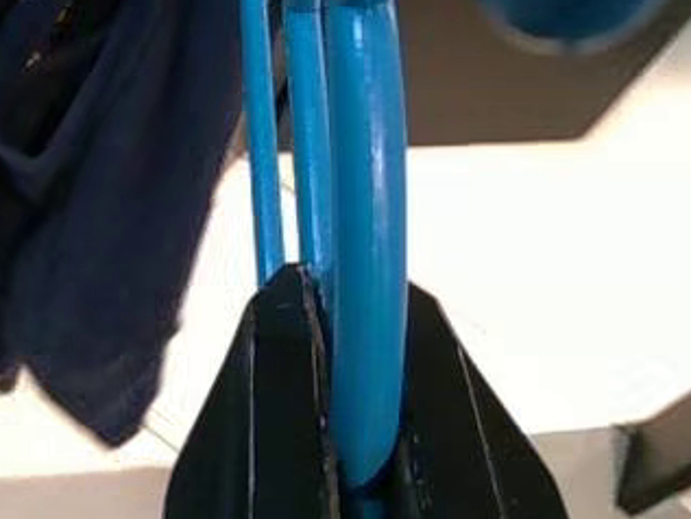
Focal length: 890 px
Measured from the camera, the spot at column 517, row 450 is 7.8 centimeters away.
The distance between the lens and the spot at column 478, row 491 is 7.2 centimeters.
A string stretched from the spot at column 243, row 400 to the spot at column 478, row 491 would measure 2.0 centimeters.
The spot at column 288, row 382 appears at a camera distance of 7.7 centimeters.
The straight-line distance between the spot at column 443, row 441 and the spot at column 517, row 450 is 0.7 centimeters.
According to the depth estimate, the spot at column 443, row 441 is 7.5 centimeters from the camera.
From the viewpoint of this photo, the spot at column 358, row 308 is 7.0 centimeters away.
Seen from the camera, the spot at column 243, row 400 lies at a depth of 7.6 centimeters.
